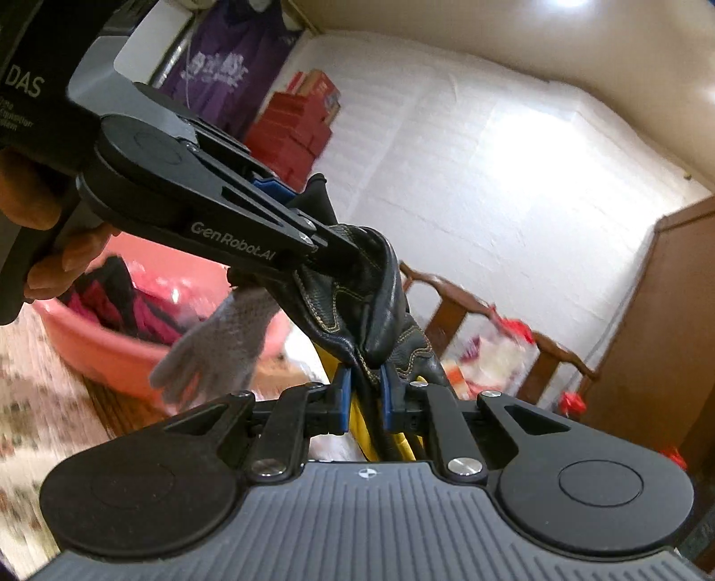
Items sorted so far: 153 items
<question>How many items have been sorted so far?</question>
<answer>153 items</answer>
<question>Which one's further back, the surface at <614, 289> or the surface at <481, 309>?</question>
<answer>The more distant is the surface at <614, 289>.</answer>
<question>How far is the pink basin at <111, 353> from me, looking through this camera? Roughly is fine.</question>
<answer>The camera is 0.2 meters from the pink basin at <111, 353>.</answer>
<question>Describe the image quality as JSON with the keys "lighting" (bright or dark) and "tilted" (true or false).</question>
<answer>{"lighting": "bright", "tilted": true}</answer>
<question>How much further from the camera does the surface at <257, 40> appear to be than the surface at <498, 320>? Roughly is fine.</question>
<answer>Roughly 0.8 meters farther from the camera.</answer>
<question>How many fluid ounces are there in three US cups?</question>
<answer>There are 24 US fluid ounces in three US cups.</answer>
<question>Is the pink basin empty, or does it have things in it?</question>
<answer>It has things in it</answer>
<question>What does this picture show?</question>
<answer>A gripper holds a black item with pale stitching in a cluttered room, with a pink basin of fabric items, a grey glove, a wooden chair back and a white wall behind it.</answer>
